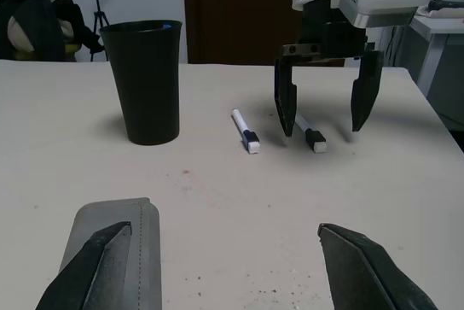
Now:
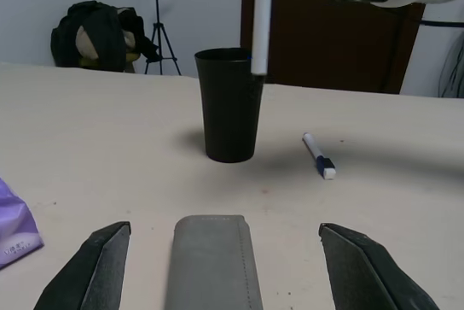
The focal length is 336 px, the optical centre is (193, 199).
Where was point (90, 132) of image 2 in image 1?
[5, 125]
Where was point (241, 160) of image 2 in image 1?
[165, 141]
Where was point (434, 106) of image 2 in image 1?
hidden
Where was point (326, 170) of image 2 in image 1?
[250, 144]
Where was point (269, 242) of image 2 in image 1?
[184, 224]
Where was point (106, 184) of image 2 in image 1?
[12, 178]
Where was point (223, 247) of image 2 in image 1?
hidden
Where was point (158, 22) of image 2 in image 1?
[99, 11]
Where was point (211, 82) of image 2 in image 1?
[119, 57]
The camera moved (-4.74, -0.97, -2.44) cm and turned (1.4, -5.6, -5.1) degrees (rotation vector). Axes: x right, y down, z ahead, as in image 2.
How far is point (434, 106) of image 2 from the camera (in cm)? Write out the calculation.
Match in image 1: hidden, so can't triangulate
Estimated depth ≈ 53.6 cm
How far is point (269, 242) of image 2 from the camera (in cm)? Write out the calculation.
Match in image 1: (184, 224)
Lens distortion: small
Corrected for the turn = (184, 224) rotated by (-1.4, 5.6, 5.1) degrees = (214, 233)
Shift in x = 214 − 269 = -55 px
Pixels from centre = 214 − 193 = 21 px
Depth = (focal length × move right − pixels from centre × move ahead) / shift = (336 × (-4.74) − 21 × (-2.44)) / (-55) = (-1592.64 − (-51.24)) / (-55) = -1541.4 / (-55) = 28.0 cm
